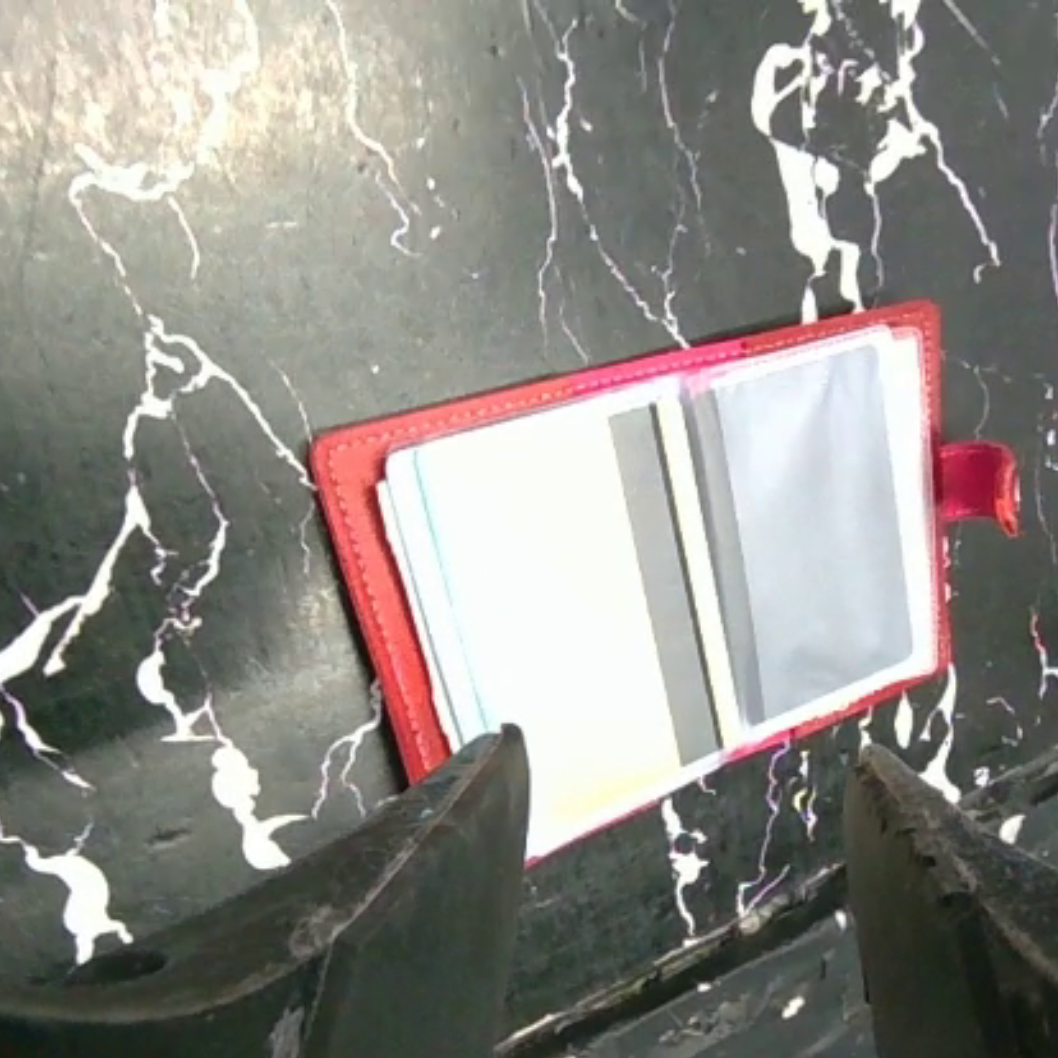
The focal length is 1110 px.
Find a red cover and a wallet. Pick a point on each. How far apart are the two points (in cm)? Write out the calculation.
Red cover: at (974, 471), depth ≈ 29.3 cm
Wallet: at (637, 535), depth ≈ 24.7 cm
Gap across the image ≈ 8.9 cm
Depth gap = 29.3 - 24.7 = 4.6 cm
Straight-line distance = sqrt(gap across the image^2 + depth gap^2) = sqrt(8.9^2 + 4.6^2) = 10.0 cm
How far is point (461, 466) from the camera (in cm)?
22.2
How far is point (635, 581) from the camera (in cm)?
24.9
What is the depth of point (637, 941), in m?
0.287
